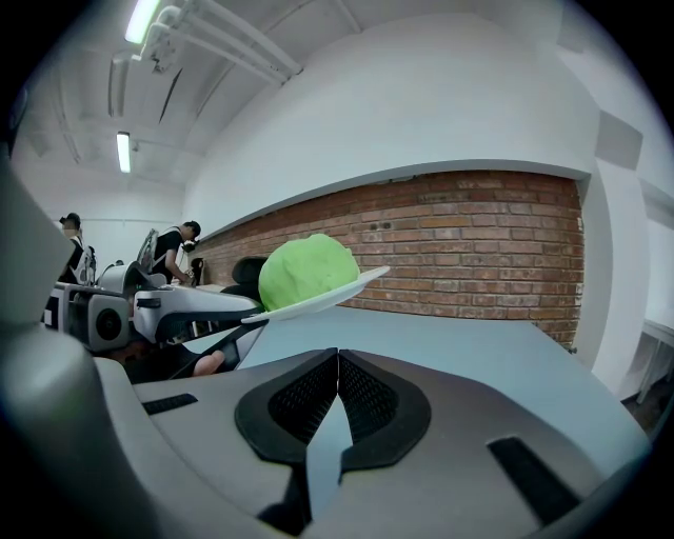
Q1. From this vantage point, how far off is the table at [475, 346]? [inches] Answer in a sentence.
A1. The range from the camera to the table at [475, 346] is 14in.

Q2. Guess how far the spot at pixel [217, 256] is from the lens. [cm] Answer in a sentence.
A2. The spot at pixel [217, 256] appears at a camera distance of 182cm.

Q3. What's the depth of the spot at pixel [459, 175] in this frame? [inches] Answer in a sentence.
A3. The spot at pixel [459, 175] appears at a camera distance of 22in.

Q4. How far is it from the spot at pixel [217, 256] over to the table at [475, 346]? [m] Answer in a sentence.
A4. The actual distance between the spot at pixel [217, 256] and the table at [475, 346] is close to 2.53m.

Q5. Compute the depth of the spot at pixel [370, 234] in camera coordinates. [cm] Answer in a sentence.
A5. From the viewpoint of this photo, the spot at pixel [370, 234] is 79cm away.

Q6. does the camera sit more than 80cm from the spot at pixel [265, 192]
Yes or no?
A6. yes

